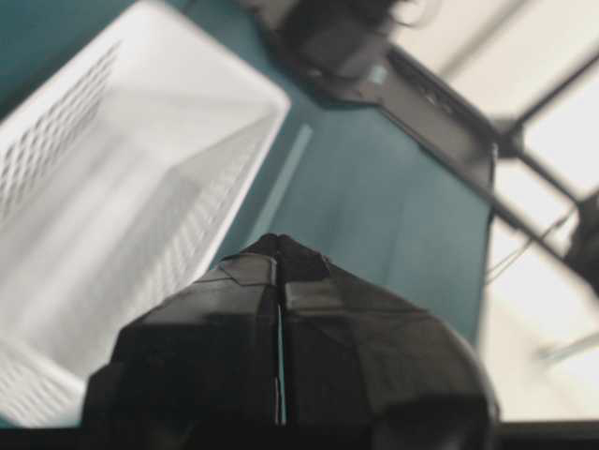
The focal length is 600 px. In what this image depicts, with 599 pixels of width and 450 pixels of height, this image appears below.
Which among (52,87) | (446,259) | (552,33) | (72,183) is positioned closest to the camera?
(52,87)

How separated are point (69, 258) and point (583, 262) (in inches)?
27.28

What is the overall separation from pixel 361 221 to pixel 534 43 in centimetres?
88.5

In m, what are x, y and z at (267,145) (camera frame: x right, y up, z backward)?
(-0.014, 0.055, -0.432)

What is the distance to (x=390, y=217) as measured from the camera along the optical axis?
2.246ft

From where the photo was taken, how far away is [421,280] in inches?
25.87

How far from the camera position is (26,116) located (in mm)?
333

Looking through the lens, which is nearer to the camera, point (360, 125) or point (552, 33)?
point (360, 125)

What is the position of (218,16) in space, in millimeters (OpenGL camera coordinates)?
(-79, 237, -688)

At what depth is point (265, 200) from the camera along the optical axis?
581 millimetres

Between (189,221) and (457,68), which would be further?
(457,68)

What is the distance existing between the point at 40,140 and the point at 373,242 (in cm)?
37.2

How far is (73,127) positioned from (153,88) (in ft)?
0.23

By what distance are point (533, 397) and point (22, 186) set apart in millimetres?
1829

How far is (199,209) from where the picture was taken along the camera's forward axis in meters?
0.47

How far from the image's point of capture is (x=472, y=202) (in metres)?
0.81

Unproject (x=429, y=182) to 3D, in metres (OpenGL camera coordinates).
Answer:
(0.185, 0.052, -0.775)

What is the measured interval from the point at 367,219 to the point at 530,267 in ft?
4.27

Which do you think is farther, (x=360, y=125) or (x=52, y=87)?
(x=360, y=125)

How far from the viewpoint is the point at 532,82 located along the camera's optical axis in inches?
53.64

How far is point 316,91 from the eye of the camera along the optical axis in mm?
736

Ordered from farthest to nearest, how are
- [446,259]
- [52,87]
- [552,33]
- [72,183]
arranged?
[552,33] → [446,259] → [72,183] → [52,87]

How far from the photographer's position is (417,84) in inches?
34.55
